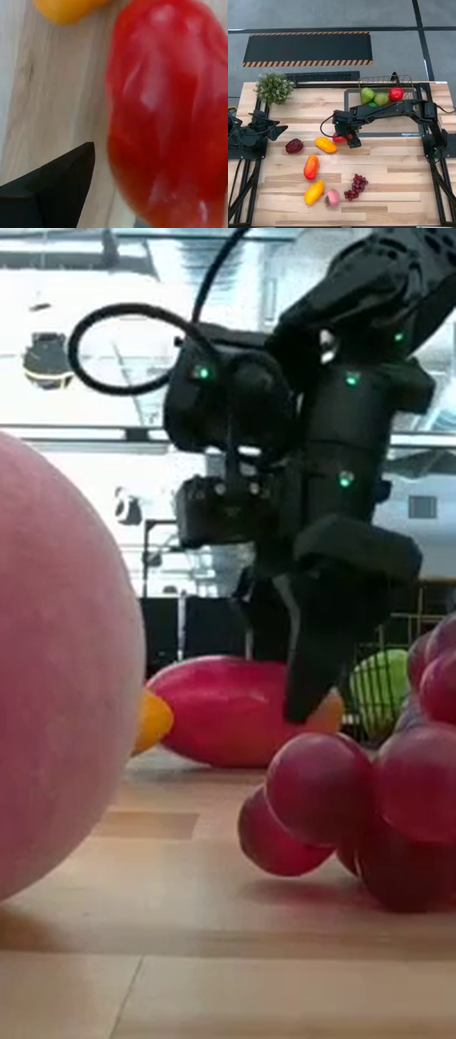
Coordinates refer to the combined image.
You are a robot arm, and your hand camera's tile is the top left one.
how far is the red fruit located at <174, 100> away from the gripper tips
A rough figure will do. ~0.03 m.
